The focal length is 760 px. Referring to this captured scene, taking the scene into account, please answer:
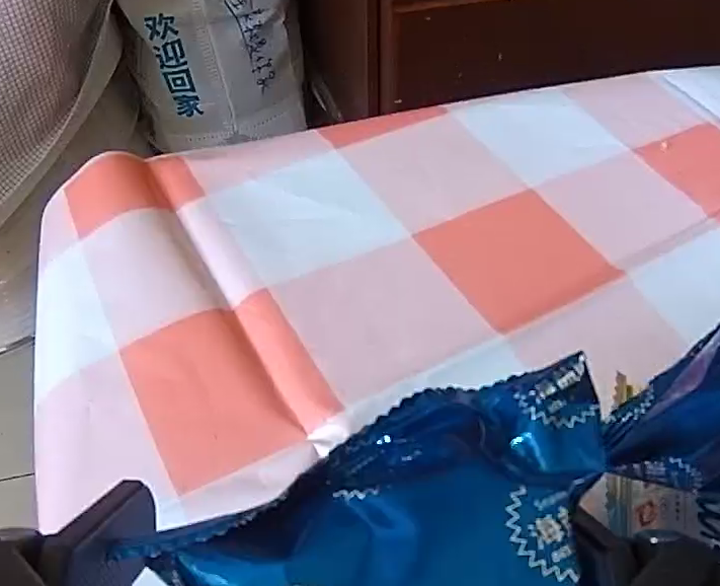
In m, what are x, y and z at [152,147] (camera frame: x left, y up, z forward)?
(0.209, 0.148, 0.736)

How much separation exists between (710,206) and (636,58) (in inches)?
15.37

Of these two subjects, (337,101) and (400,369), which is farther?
(337,101)

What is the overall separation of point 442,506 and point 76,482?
0.14 m

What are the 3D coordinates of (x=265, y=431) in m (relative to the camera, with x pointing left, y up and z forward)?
(0.027, -0.039, 0.212)

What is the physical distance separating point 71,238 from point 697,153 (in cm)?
25.7

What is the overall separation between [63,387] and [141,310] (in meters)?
0.04

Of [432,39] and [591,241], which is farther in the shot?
[432,39]

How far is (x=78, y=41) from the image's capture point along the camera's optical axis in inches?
20.31

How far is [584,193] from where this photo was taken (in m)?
0.28

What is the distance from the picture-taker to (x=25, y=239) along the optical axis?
0.58m

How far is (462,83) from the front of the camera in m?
0.59

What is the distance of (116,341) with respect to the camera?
23.2 cm

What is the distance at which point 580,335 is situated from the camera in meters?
0.23

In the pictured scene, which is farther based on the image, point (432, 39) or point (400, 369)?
point (432, 39)

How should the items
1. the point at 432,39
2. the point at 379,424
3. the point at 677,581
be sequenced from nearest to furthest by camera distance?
the point at 677,581 < the point at 379,424 < the point at 432,39

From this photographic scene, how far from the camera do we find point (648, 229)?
26.7 centimetres

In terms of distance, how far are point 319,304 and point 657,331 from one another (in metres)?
0.11

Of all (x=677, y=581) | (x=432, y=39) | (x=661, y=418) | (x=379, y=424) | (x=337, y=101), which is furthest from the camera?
(x=337, y=101)

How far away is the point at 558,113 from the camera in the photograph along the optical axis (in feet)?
1.04

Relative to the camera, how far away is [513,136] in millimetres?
303

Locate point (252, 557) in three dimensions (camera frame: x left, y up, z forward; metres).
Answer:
(0.016, -0.038, 0.105)

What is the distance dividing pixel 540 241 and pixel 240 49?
455mm
